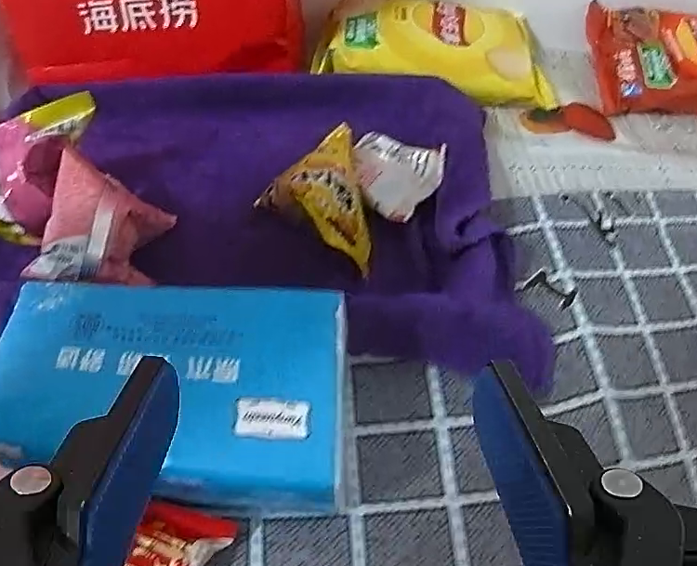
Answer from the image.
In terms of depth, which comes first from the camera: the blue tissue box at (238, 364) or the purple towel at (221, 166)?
blue tissue box

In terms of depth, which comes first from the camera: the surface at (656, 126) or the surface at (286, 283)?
surface at (286, 283)

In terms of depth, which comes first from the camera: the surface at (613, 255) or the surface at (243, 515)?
surface at (243, 515)

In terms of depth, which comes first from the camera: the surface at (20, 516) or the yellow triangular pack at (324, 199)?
surface at (20, 516)

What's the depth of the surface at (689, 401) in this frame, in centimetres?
25.8

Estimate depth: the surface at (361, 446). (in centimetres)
25.4

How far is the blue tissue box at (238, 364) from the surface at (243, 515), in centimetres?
7.2

